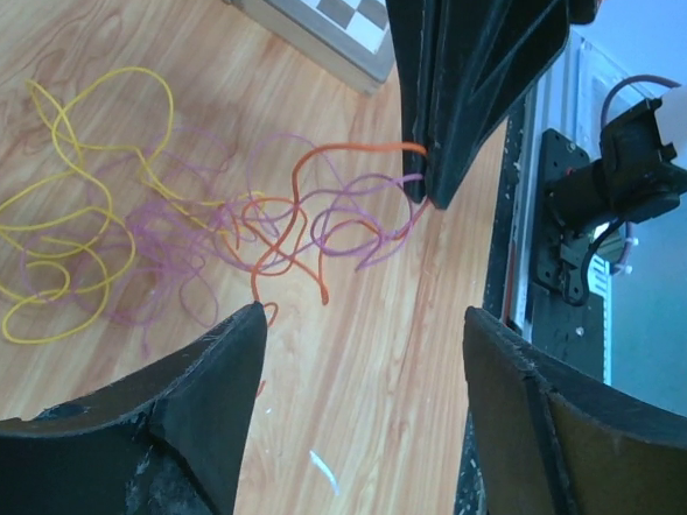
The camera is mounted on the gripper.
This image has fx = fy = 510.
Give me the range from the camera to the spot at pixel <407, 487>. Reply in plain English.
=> The depth is 361 mm.
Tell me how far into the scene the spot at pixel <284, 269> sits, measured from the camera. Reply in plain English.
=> That's 370 mm.
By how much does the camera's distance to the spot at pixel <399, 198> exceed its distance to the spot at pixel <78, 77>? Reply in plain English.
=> Looks like 97 mm.
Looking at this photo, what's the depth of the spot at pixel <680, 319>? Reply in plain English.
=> 579 mm.
